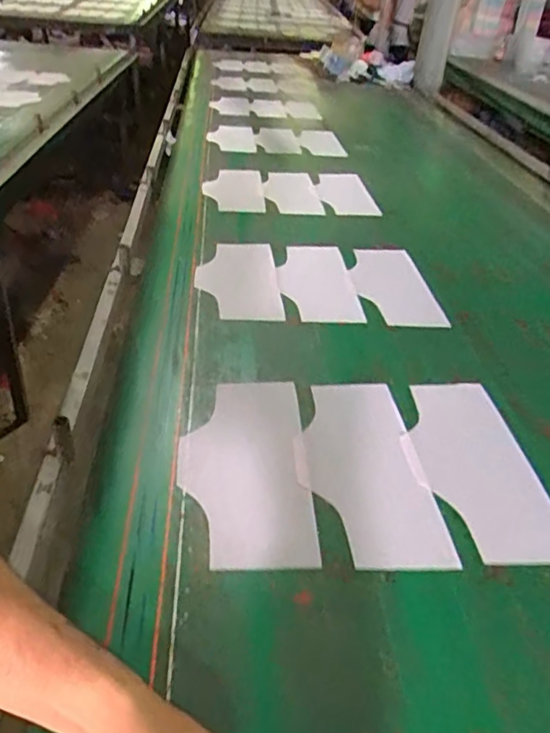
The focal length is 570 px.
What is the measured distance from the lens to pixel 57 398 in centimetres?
199.0

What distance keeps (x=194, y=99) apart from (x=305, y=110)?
1.591 ft

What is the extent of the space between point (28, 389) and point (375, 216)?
4.402 ft

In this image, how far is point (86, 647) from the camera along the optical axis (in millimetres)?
363

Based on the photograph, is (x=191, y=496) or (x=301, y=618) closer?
(x=301, y=618)

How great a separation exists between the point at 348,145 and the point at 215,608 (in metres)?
1.82

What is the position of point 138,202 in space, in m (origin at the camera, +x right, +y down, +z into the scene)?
(-0.357, -0.431, 1.482)

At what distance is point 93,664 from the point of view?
0.35 meters

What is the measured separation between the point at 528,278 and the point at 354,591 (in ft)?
3.36

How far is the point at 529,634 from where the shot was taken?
22.62 inches

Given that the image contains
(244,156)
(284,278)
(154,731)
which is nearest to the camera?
(154,731)

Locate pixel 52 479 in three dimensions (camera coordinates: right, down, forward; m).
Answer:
(-0.280, 0.142, 0.710)

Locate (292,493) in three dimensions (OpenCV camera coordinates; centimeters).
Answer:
(2.2, 15.9, 70.6)

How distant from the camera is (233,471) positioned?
2.380ft

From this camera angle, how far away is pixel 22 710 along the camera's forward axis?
362 millimetres

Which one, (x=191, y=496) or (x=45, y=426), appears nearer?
(x=191, y=496)

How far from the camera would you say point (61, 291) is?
2.63 m

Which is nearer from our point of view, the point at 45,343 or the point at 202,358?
the point at 202,358

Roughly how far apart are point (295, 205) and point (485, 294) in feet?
1.81

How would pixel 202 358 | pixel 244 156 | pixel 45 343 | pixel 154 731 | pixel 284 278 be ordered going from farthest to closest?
pixel 45 343, pixel 244 156, pixel 284 278, pixel 202 358, pixel 154 731

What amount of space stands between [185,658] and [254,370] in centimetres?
46.5

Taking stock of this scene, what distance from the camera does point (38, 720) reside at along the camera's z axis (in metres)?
0.36

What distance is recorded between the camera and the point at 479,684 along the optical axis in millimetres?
531
